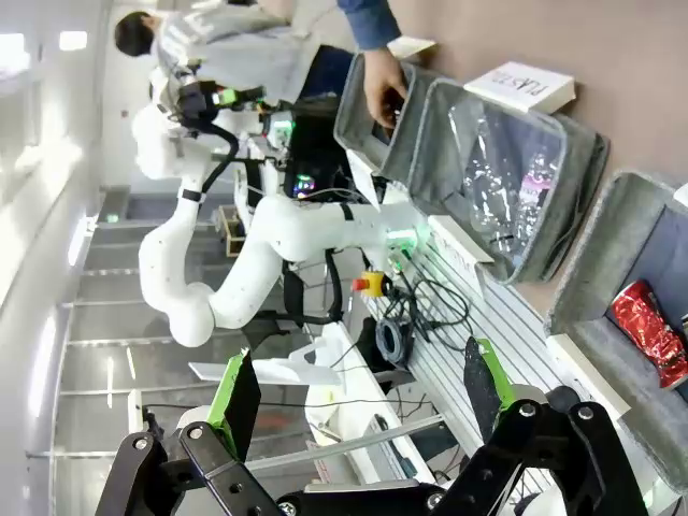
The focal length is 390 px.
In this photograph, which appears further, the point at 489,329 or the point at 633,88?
the point at 489,329

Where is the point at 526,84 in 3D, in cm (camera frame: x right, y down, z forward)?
(23.6, -24.1, 44.4)

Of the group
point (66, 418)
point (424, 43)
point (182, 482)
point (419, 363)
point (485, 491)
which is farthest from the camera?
point (66, 418)

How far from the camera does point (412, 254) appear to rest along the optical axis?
102.3 centimetres

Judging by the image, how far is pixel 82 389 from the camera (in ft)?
8.169

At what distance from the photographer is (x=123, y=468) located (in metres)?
0.078

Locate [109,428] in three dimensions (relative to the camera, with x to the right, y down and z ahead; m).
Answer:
(-1.793, 1.218, 2.350)

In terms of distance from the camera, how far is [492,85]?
0.474 meters

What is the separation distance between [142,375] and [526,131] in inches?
129.67

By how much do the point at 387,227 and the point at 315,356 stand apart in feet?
1.918

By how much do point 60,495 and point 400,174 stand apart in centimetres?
286.5

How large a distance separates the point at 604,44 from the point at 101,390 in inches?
135.80

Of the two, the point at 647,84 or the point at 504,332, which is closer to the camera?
the point at 647,84

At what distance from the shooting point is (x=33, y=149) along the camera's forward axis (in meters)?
2.554

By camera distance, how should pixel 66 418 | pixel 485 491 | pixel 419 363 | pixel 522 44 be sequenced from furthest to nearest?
1. pixel 66 418
2. pixel 419 363
3. pixel 522 44
4. pixel 485 491

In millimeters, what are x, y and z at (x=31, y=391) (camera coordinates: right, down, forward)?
(-2398, 956, 2129)

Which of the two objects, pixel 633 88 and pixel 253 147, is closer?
pixel 633 88

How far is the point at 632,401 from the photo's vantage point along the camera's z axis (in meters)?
0.354

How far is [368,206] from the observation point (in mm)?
982

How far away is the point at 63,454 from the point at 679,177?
326.1cm

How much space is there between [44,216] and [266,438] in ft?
9.266

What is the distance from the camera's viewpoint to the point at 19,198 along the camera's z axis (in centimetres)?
234.1

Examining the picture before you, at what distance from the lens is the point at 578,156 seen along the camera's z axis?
1.270 feet
